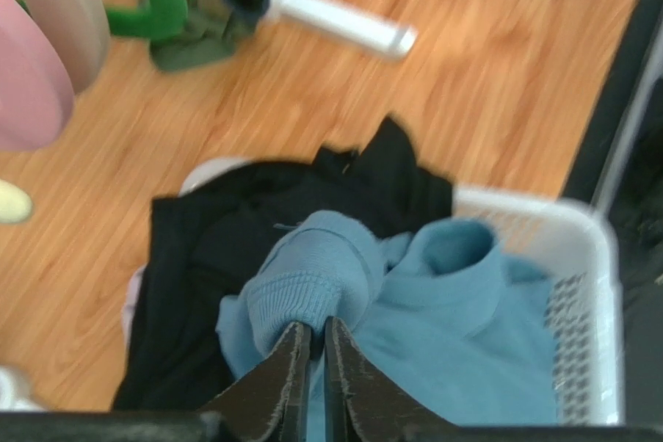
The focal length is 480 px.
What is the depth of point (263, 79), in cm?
54.6
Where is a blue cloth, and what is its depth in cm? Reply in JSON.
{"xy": [439, 299], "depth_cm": 29.6}
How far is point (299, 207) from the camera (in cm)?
33.7
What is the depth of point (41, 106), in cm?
10.6
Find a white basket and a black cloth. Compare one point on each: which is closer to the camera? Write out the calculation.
White basket: pixel (550, 230), depth ≈ 39.2 cm
Black cloth: pixel (216, 226), depth ≈ 32.6 cm
Depths: 32.6 < 39.2
Closer to the camera: black cloth
